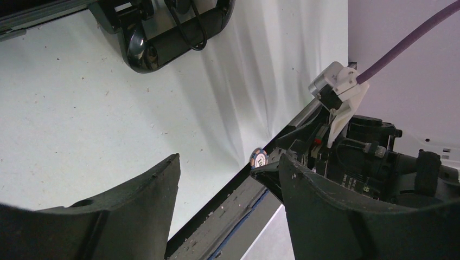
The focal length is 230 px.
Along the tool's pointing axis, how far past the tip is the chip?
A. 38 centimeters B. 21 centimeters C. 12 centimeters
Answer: C
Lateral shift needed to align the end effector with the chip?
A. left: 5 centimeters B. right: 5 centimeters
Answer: B
